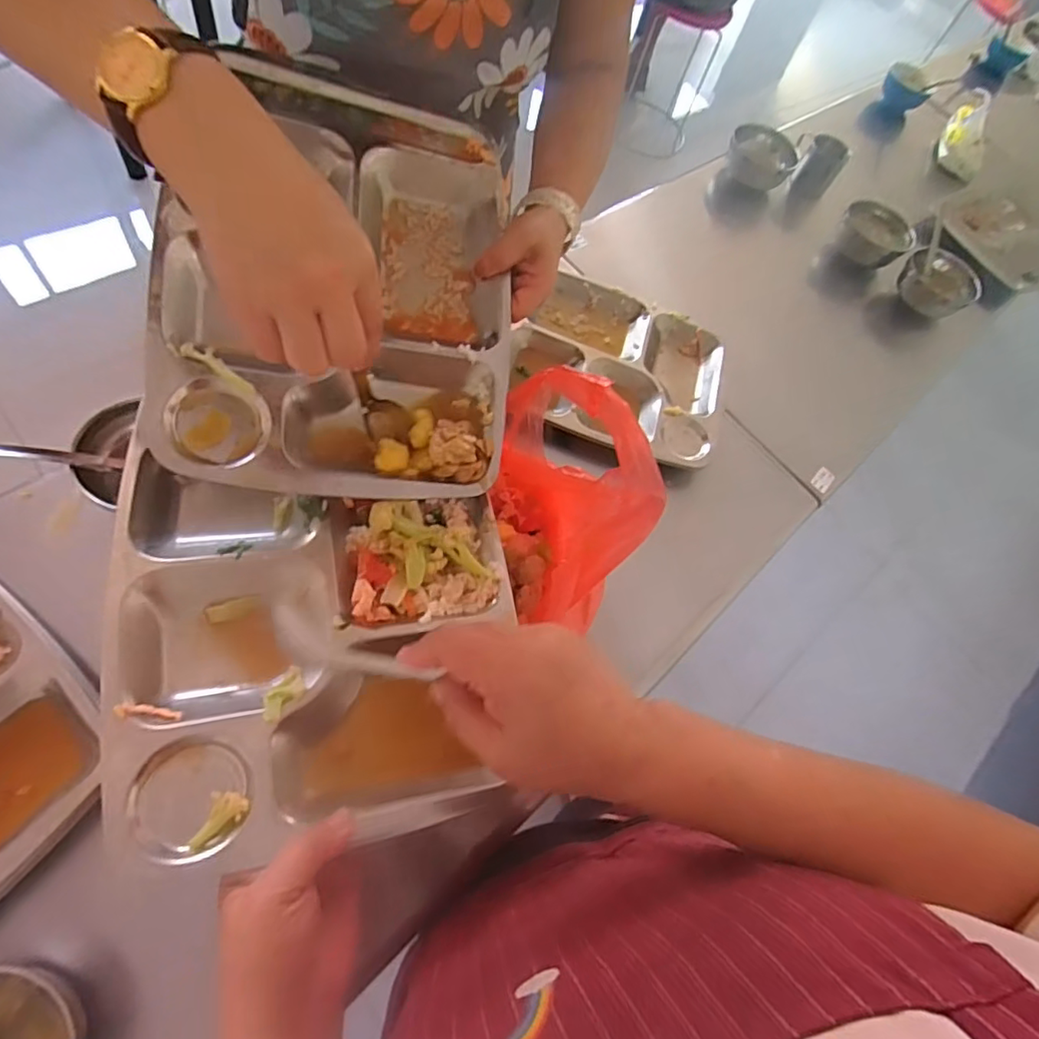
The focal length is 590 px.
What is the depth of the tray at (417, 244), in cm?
45.1
